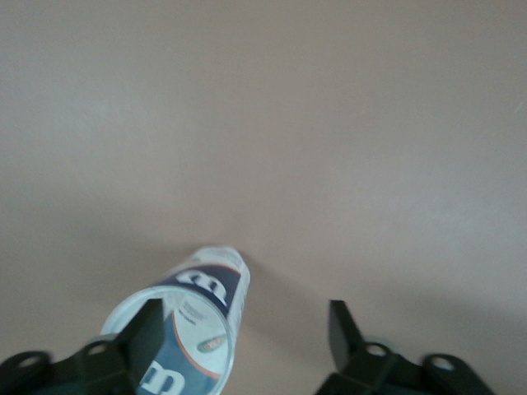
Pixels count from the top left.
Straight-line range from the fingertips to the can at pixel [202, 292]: 0.061 meters.
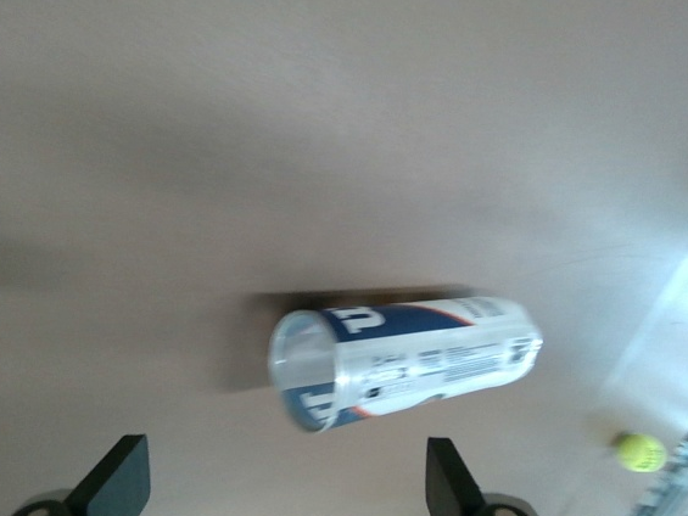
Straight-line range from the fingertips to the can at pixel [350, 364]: 0.113 meters.
